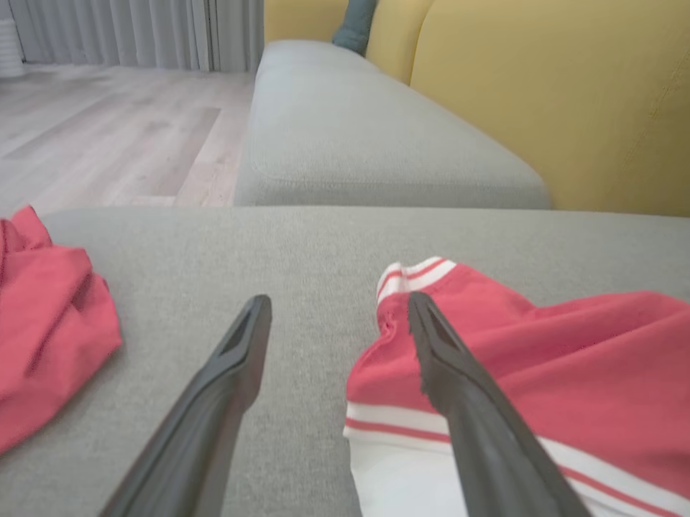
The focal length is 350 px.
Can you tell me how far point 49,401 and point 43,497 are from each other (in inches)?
1.67

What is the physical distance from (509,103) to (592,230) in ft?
1.84

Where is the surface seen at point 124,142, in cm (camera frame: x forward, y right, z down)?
(153.9, -97.7, -51.6)

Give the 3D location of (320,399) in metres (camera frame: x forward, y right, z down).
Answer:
(0.187, -0.013, 0.077)

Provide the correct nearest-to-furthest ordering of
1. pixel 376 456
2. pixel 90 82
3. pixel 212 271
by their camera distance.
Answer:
pixel 376 456, pixel 212 271, pixel 90 82

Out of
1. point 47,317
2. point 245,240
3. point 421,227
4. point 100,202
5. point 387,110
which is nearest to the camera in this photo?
point 47,317

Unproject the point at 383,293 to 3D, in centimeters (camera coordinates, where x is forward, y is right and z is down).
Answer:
(18.3, 2.0, 1.8)

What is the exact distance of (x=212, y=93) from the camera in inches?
96.72

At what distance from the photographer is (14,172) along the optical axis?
1204 mm

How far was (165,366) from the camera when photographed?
19.5 cm

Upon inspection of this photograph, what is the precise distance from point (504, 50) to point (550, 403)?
96.0 cm

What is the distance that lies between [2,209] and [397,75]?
1.54 meters

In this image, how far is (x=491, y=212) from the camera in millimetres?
424

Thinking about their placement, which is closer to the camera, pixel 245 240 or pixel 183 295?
pixel 183 295

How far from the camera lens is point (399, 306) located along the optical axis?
175mm

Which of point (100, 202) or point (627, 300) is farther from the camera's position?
point (100, 202)

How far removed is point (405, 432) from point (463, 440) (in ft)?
0.32

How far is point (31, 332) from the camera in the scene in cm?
17.1

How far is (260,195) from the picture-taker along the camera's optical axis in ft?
1.81

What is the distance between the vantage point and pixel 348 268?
286 mm

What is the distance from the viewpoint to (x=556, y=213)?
447 millimetres

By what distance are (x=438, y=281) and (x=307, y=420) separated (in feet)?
0.36

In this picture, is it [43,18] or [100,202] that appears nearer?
[100,202]
